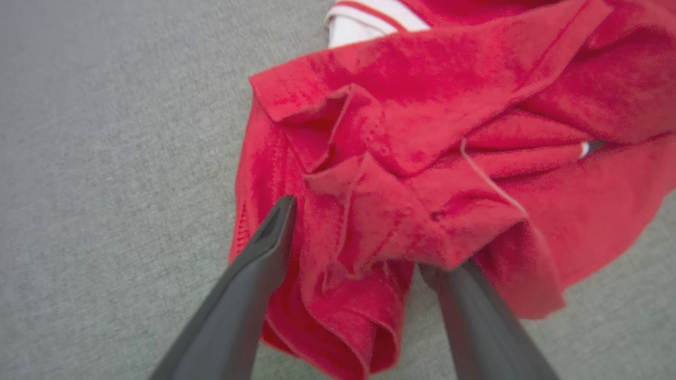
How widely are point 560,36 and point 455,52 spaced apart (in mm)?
34

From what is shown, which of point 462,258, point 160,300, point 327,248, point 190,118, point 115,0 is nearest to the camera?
point 462,258

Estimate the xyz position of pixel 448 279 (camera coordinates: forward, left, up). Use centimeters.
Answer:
(7.3, -2.9, -2.3)

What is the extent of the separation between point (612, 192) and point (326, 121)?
0.116 m

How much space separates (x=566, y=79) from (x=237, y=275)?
0.127 m

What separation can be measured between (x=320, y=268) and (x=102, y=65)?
0.173 meters

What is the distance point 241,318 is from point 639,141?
15.1 centimetres

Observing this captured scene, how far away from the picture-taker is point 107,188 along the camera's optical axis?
0.133 metres

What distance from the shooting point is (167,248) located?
12.3 centimetres

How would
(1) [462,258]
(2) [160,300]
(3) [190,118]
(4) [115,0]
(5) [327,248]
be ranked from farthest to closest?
(4) [115,0]
(3) [190,118]
(2) [160,300]
(5) [327,248]
(1) [462,258]

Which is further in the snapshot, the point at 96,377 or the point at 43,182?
the point at 43,182

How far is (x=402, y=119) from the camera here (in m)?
0.102

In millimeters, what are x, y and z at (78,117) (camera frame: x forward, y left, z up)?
(147, 140, 39)

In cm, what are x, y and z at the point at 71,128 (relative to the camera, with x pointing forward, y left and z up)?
(14.5, 14.2, 3.3)

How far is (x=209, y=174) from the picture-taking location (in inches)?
5.14

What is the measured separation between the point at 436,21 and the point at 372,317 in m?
0.136

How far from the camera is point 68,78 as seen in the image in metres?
0.156

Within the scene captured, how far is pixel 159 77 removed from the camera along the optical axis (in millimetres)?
149

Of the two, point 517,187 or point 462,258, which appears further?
point 517,187

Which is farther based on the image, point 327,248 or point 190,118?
point 190,118

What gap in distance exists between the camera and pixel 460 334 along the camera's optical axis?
0.065m

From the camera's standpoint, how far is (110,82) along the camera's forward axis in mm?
152

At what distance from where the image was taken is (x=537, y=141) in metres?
0.101
